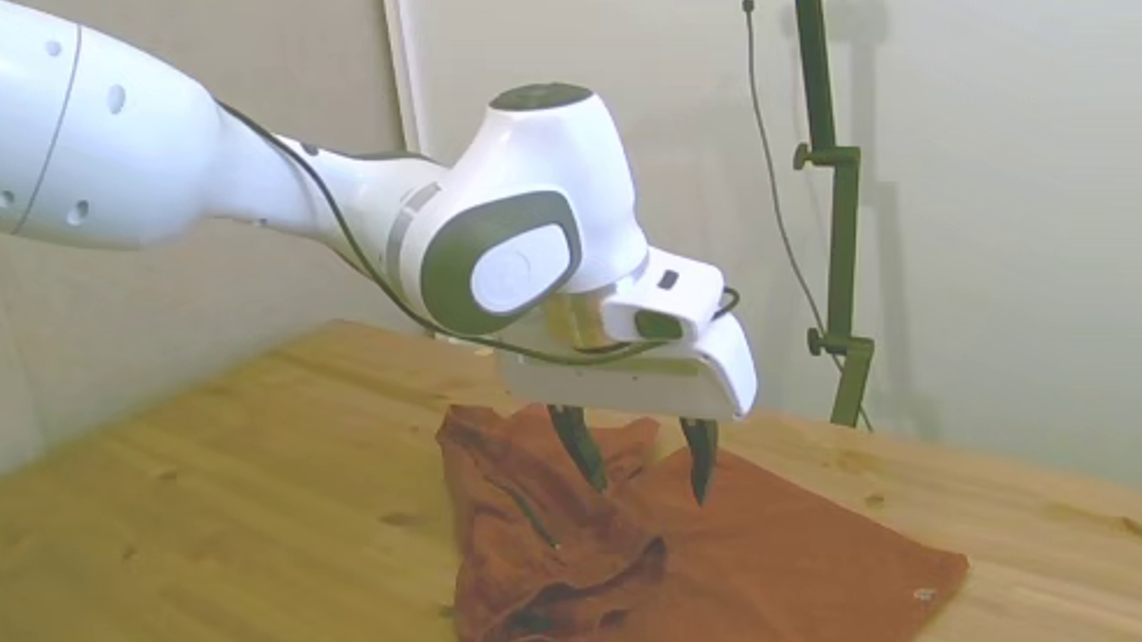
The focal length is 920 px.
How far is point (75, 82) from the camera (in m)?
0.440
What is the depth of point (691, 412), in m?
0.665
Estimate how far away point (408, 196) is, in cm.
59.5
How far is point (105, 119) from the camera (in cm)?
41.9
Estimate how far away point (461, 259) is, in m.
0.541
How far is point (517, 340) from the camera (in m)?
0.704
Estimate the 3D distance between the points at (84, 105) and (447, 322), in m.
0.247
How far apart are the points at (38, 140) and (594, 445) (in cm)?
49.3
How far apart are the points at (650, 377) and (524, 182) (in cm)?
19.0
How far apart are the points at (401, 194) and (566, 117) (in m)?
0.120
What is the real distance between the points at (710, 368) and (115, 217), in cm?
39.6
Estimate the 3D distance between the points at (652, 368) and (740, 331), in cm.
6.7
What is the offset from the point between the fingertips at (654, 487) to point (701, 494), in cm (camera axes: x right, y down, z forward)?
2.8, -0.6, -3.8
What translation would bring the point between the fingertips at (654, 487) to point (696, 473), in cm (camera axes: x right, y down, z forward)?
2.2, -2.4, -4.7
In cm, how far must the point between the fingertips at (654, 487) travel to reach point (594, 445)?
5.9
